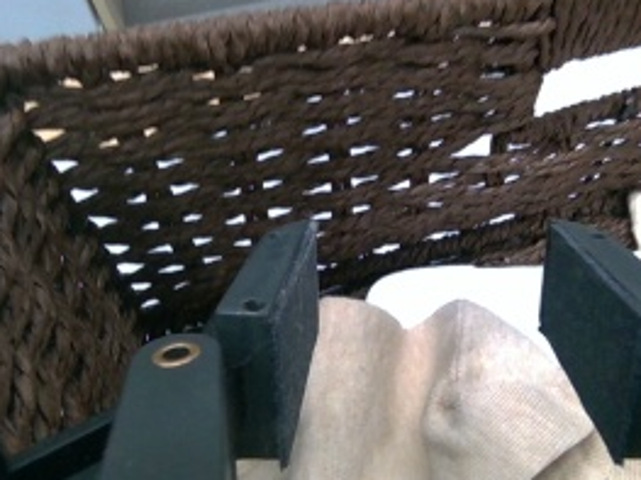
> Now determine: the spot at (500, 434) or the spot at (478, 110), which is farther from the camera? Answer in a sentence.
The spot at (478, 110) is more distant.
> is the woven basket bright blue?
no, it's dark brown
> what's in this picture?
a gripper's dark jaws are around some crumpled beige fabric in a brown woven basket, with something white behind it.
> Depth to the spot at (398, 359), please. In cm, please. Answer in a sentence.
It's about 15.4 cm away.
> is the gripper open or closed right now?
it's open
